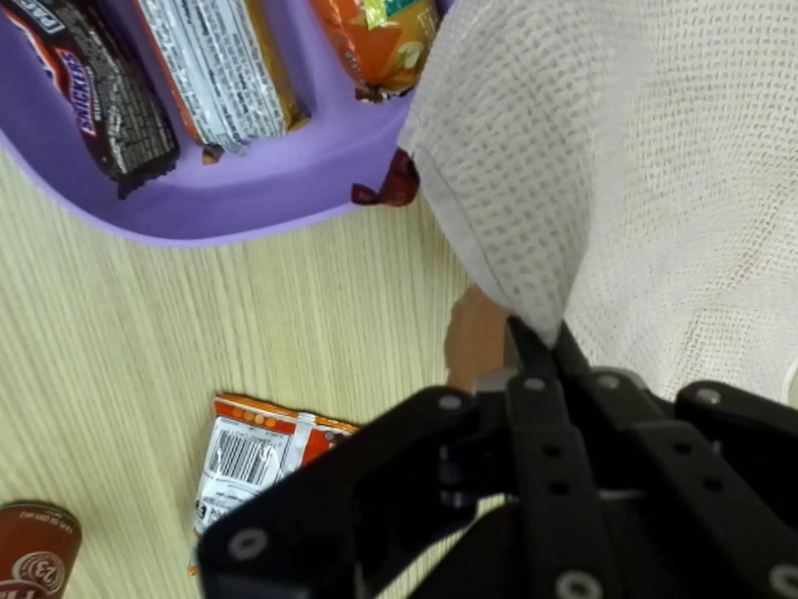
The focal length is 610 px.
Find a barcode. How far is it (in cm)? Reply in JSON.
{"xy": [242, 456], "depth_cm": 34.0}
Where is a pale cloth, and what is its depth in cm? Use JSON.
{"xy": [564, 102], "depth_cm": 15.2}
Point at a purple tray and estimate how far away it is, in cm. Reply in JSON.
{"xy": [275, 190], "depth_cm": 27.4}
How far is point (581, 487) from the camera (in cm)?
8.6
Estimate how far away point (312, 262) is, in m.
0.306
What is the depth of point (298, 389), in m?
0.349
